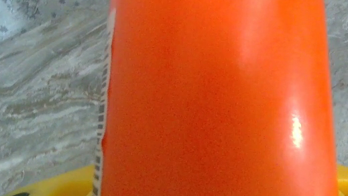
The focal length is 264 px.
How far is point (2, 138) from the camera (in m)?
0.31
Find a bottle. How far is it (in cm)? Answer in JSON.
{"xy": [215, 69], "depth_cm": 4.8}
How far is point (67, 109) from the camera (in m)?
0.34
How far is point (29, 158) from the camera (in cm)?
28.7
